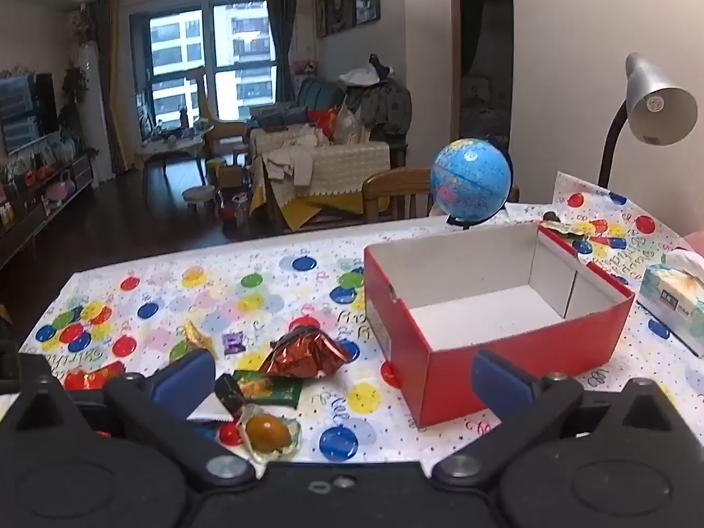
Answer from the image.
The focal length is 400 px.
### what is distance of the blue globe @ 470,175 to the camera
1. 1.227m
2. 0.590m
2

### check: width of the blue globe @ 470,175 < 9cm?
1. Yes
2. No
2

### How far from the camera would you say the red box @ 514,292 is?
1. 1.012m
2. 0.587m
2

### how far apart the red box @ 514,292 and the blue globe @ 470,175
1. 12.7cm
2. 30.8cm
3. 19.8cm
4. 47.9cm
3

